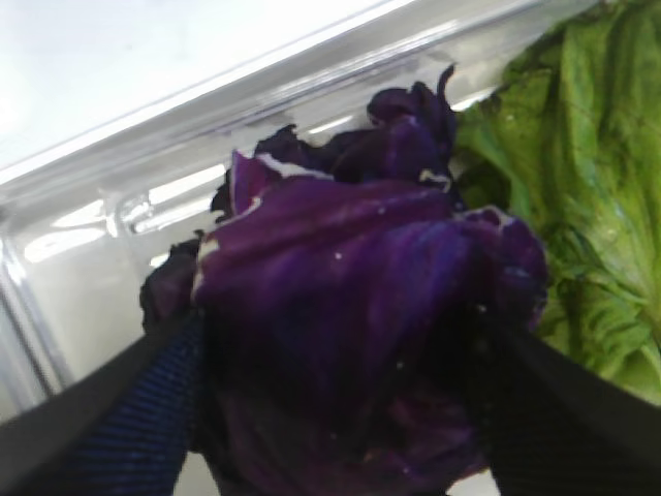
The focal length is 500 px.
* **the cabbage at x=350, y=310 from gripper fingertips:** 2.0 centimetres.
